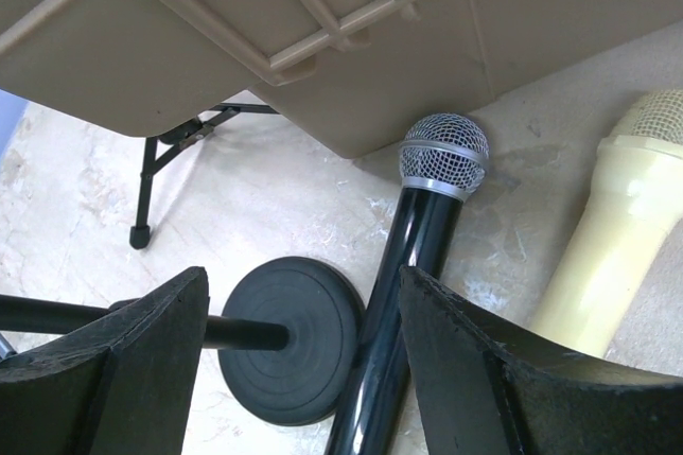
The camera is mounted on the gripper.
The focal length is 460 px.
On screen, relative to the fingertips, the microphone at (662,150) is higher.
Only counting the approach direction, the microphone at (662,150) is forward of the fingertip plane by 0.077m.
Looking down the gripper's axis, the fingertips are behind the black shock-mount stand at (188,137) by 0.228m.
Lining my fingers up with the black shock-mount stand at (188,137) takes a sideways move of 0.093m to the left.
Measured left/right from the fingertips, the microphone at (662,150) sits 0.159m to the right.
